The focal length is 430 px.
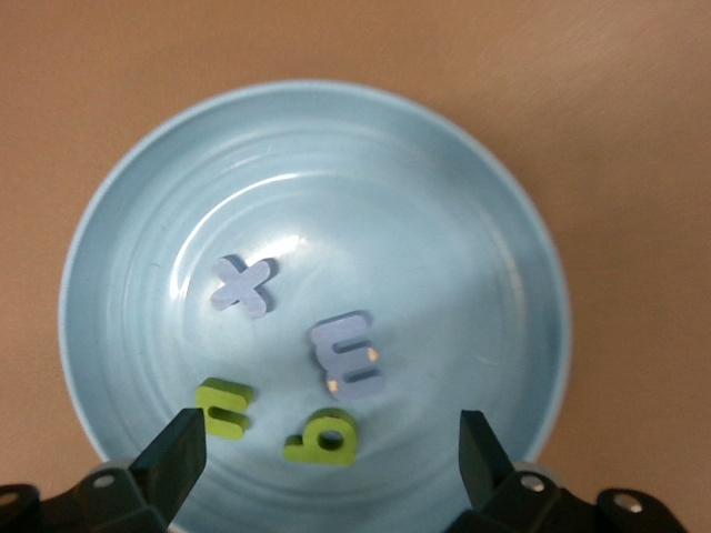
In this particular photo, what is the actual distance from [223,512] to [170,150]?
15.8 cm

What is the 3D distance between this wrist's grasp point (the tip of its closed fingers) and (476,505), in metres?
0.06

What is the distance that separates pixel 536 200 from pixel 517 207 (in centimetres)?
3.1

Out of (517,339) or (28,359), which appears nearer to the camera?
(517,339)

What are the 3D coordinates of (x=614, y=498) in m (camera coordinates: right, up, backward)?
(0.058, -0.051, -0.097)

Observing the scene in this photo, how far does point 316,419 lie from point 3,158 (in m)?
0.18

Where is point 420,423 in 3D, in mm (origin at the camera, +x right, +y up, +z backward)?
(28, -68, -193)

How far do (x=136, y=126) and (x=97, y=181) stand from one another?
3.0 centimetres

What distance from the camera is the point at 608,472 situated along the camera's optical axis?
7.84 inches

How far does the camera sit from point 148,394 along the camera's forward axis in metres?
0.19

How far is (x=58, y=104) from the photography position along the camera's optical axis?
18.3 centimetres

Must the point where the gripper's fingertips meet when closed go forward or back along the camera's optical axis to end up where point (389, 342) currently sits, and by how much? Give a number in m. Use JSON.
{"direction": "forward", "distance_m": 0.024}

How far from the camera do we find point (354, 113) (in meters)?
0.16

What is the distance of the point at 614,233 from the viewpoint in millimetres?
182

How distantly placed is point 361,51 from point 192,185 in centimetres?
8.8

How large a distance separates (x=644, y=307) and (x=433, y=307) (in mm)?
93

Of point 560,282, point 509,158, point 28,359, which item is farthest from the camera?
point 28,359

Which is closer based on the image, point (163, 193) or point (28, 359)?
point (163, 193)

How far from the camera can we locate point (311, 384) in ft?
0.63

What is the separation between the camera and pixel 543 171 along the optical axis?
0.588 ft

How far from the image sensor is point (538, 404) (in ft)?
0.56

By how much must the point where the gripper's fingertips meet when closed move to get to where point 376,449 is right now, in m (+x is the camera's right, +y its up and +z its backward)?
(0.018, -0.019, -0.031)

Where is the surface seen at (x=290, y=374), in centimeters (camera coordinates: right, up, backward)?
(-3.1, -4.6, -19.3)

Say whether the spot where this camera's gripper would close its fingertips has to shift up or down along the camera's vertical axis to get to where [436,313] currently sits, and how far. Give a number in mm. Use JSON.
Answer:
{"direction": "up", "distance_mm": 44}

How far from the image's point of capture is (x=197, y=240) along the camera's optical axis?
18.5 cm

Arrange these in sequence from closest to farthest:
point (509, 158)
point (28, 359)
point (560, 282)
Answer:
point (560, 282) < point (509, 158) < point (28, 359)
